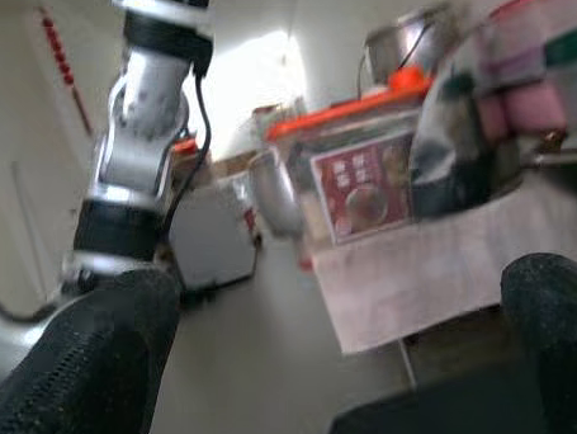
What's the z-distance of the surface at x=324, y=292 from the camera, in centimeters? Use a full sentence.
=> From the lens, the surface at x=324, y=292 is about 102 centimeters away.
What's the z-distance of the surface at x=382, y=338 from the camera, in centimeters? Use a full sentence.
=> From the lens, the surface at x=382, y=338 is about 103 centimeters away.
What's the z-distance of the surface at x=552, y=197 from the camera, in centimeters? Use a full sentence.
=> From the lens, the surface at x=552, y=197 is about 100 centimeters away.
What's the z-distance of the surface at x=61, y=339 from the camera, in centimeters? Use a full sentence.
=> From the lens, the surface at x=61, y=339 is about 7 centimeters away.
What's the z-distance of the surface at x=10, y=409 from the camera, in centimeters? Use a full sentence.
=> From the lens, the surface at x=10, y=409 is about 6 centimeters away.
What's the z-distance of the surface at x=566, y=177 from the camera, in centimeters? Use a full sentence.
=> From the lens, the surface at x=566, y=177 is about 84 centimeters away.
